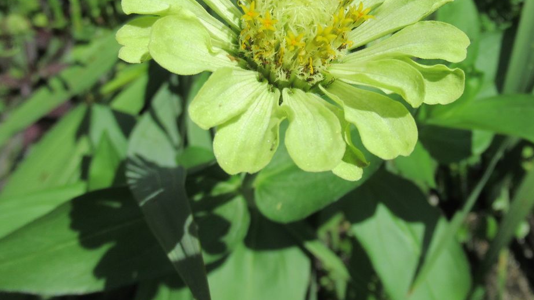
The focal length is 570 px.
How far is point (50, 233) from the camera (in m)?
0.122
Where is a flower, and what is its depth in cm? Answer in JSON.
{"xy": [297, 29], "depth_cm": 11.9}
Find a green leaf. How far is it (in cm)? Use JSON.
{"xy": [529, 122], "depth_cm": 13.5}
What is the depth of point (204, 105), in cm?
9.2
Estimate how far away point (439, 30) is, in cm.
10.8
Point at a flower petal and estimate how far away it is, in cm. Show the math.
Location: (418, 43)
Edge pixels: (343, 58), (467, 37)
Span in the image = sqrt((467 - 343)^2 + (58 - 37)^2) = 126 px
True span: about 2.4 cm
Distance = focal length * true span / span in the image = 570 * 2.4 / 126 = 10.9 cm
